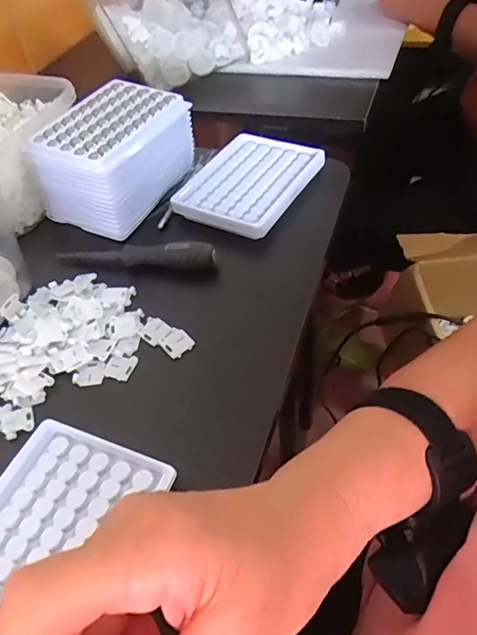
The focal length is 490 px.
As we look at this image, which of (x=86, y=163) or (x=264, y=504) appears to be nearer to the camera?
(x=264, y=504)

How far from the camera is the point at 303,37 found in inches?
25.47

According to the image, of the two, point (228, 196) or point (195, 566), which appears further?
point (228, 196)

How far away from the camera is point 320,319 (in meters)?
1.414

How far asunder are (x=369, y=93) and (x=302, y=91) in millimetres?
85

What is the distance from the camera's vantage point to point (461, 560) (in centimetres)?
22.5

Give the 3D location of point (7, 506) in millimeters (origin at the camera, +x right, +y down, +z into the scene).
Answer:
(-133, 109, 282)

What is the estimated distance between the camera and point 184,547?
158mm

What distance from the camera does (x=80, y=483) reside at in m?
0.288

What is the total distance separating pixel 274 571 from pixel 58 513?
0.161m

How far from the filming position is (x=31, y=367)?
1.127 ft

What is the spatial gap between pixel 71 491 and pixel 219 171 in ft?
1.047

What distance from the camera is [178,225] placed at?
458 mm

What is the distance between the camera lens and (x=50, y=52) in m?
0.789

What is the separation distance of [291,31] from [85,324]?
0.502m

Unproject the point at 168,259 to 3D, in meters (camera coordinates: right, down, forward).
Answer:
(-0.058, -0.048, 0.403)

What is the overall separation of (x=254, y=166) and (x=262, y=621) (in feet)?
1.329

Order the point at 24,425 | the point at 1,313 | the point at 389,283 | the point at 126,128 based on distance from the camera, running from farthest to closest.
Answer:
the point at 389,283 > the point at 126,128 > the point at 1,313 > the point at 24,425

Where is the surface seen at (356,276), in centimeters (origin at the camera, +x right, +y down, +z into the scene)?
(20.5, -7.1, 84.9)

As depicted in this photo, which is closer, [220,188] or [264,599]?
[264,599]

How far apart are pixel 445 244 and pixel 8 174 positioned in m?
0.565

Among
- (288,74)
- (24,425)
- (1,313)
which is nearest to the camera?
(24,425)

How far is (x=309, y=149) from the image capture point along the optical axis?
481 millimetres
